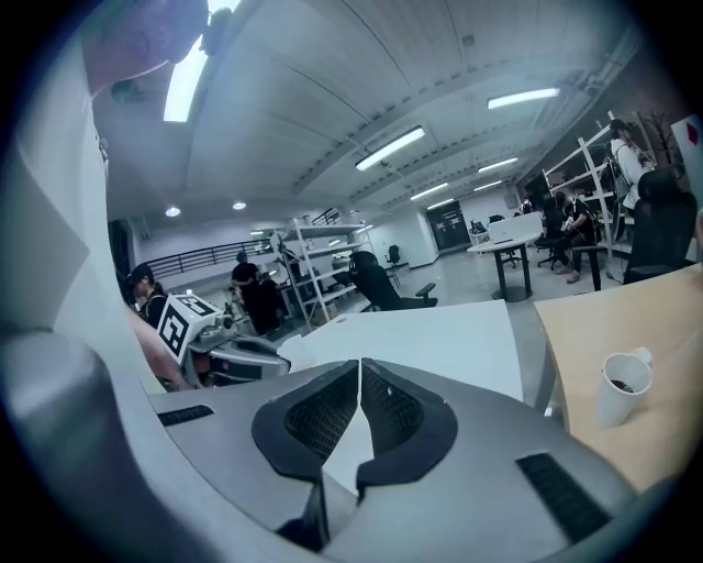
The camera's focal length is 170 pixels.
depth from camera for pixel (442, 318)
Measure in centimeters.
52.1 centimeters.

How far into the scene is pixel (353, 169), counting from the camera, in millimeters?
Its depth is about 2932 millimeters.

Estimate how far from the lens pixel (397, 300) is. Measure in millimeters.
The depth is 1327 millimeters.

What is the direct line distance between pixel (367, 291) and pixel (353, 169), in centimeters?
Just about 276.5 centimeters.

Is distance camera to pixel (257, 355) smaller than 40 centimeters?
yes

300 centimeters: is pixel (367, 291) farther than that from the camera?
no

